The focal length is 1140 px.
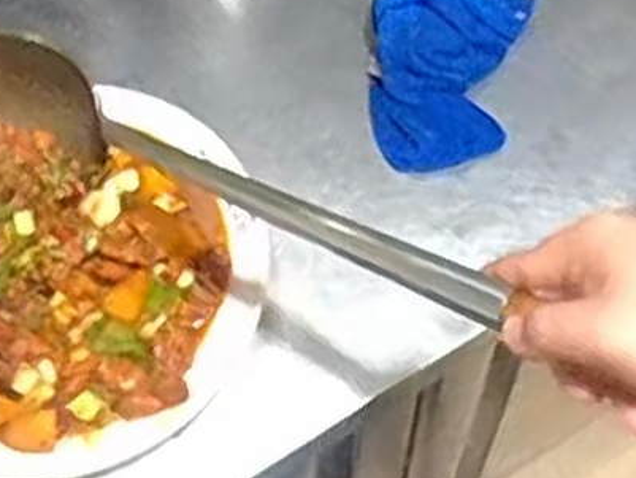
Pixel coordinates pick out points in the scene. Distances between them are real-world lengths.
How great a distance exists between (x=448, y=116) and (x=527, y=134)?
61 mm

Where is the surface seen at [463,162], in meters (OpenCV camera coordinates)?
(0.108, -0.056, 0.851)

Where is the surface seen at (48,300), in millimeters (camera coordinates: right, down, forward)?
(-173, 40, 729)

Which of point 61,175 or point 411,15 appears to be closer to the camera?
point 61,175

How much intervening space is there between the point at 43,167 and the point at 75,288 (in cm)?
8.3

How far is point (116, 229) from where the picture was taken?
2.522ft

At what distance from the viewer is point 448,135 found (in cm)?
85.5

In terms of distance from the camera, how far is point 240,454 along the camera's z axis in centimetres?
76.9

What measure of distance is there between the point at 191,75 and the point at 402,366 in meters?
0.302

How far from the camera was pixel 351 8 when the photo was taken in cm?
94.7

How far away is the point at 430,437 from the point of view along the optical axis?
1333mm

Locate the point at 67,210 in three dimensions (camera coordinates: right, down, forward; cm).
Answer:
(-16.3, -1.9, 73.8)

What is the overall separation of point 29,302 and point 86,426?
0.087 metres

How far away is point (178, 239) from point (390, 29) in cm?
23.2

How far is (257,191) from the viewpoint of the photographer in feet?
2.027

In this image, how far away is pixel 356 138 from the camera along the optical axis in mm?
864

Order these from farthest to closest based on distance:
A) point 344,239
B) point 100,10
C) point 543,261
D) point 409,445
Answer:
point 409,445, point 100,10, point 344,239, point 543,261

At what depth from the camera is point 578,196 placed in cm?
83.9

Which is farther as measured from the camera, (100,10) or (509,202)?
(100,10)

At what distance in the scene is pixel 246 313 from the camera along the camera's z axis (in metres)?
0.783

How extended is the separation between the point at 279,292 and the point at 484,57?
248 mm

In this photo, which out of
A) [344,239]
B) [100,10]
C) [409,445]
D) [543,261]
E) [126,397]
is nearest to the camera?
[543,261]

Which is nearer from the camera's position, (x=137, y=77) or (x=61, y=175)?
(x=61, y=175)
